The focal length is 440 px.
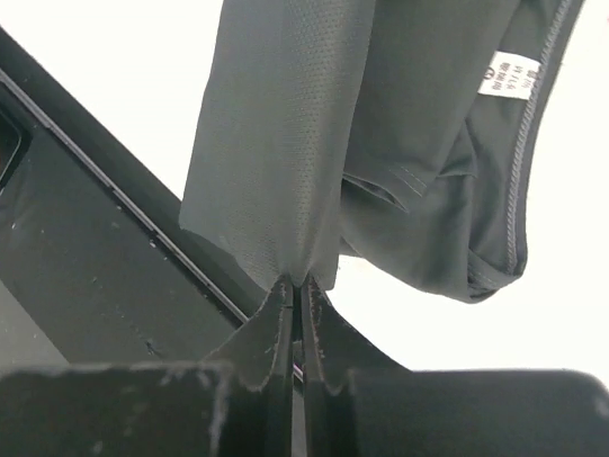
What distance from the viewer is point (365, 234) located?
25.2 centimetres

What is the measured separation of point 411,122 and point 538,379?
228 millimetres

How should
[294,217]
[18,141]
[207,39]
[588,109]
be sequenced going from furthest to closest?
[18,141], [207,39], [588,109], [294,217]

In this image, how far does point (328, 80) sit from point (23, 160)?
32.0 cm

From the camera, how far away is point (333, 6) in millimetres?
128

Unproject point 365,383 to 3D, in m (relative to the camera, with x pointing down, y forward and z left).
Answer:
(0.012, 0.033, -0.004)

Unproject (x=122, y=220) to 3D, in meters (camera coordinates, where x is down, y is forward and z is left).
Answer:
(-0.006, 0.323, 0.136)

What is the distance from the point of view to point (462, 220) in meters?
0.244

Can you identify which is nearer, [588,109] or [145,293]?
[588,109]

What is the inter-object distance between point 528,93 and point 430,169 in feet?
0.218

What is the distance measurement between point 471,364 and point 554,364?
1.78 inches

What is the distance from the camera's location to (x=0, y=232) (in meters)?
0.359

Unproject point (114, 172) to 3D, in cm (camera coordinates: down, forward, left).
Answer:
(-4.2, 32.7, 14.3)

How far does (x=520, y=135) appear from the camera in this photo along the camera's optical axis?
24.1 cm

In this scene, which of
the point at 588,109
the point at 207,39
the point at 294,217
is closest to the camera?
the point at 294,217

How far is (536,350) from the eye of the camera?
0.251 m

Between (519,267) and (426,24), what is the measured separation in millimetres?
143

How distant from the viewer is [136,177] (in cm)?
32.0

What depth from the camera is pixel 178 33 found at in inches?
11.97

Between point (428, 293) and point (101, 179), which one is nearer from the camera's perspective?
point (428, 293)

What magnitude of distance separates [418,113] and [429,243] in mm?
73

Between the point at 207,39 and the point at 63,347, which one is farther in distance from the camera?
the point at 63,347

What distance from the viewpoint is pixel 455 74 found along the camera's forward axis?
0.240 metres
